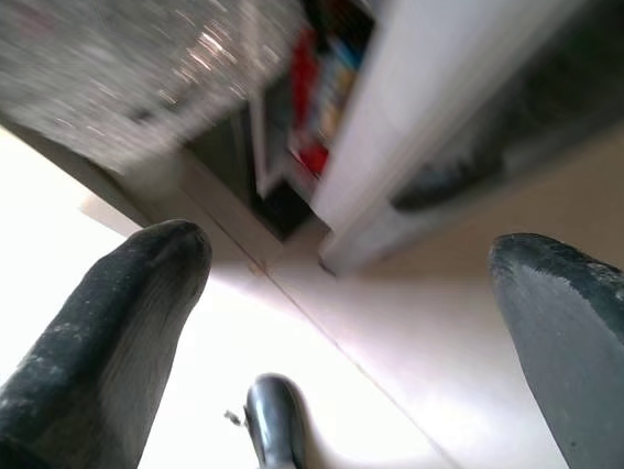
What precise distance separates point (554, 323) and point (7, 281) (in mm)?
743

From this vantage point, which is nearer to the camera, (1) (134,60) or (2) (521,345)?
(2) (521,345)

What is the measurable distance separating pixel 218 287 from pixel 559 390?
0.616 m

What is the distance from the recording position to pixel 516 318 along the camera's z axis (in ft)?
0.310

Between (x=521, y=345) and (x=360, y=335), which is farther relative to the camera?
(x=360, y=335)

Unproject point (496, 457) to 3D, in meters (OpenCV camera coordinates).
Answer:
(0.272, 0.328, 0.672)

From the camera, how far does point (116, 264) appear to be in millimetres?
72

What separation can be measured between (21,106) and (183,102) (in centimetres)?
8.4

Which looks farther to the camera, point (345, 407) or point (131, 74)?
point (345, 407)

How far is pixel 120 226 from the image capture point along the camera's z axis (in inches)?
16.35

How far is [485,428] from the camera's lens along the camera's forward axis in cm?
67.6

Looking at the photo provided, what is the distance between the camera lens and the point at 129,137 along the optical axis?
28.5cm

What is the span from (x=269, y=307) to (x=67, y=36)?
1.681ft

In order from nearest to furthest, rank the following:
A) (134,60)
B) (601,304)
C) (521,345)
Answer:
(601,304) < (521,345) < (134,60)

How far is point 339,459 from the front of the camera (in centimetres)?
64.3

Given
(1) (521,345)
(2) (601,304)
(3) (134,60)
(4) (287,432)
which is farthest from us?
(4) (287,432)

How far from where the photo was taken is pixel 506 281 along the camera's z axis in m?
0.097

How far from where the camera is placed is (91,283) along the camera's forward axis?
0.221 ft

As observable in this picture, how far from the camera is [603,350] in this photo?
0.224 feet

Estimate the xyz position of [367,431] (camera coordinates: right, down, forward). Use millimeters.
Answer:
(79, 284, 655)

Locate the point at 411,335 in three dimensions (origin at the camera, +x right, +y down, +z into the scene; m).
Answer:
(0.151, 0.153, 0.687)

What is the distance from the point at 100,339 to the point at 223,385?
0.625 m

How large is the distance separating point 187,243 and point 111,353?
0.108 ft
